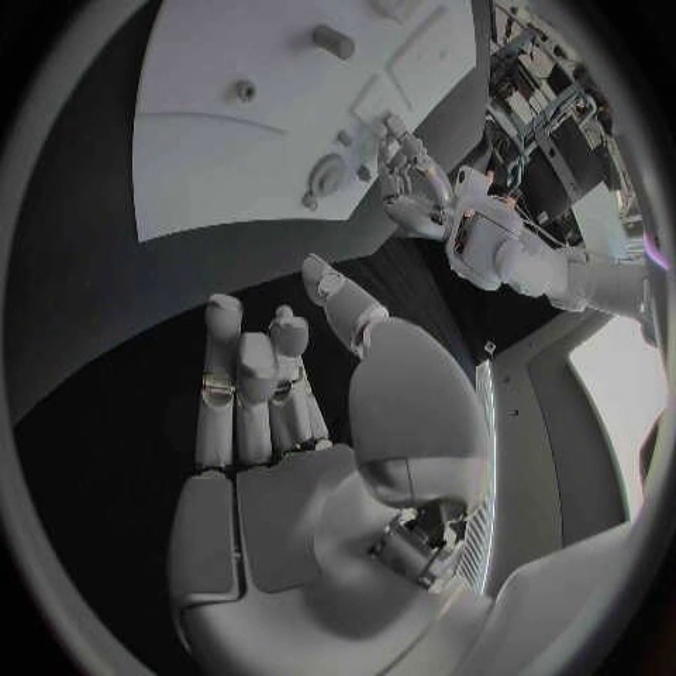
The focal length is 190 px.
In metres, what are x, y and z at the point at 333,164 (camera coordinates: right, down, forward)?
(0.002, -0.191, 0.223)

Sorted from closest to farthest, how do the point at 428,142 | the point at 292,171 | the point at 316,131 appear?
the point at 316,131 < the point at 292,171 < the point at 428,142

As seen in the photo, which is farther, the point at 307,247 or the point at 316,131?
the point at 307,247

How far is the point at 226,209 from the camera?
18.5cm

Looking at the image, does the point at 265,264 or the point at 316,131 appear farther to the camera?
the point at 265,264

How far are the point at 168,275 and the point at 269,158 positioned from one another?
17.4cm

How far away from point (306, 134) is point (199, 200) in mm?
130

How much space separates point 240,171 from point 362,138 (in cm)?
18.0

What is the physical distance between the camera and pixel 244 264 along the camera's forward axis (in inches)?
11.86

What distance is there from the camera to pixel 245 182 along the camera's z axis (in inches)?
6.87

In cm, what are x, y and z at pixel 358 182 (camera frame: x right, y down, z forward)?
(5.0, -23.0, 31.0)

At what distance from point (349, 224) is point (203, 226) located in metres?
0.357

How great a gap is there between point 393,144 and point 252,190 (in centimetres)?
21.4

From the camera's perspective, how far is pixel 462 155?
1.494 feet

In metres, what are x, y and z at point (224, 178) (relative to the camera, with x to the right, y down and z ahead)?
(-0.109, -0.130, 0.152)

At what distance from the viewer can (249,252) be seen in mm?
289

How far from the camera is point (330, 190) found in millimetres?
254

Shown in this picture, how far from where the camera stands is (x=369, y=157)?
26.4 cm

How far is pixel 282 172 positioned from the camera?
19.6 centimetres

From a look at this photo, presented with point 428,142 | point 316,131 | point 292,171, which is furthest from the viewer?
point 428,142

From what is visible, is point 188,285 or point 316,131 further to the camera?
point 188,285

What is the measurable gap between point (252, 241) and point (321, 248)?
0.223 m

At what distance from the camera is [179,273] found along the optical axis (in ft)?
0.676
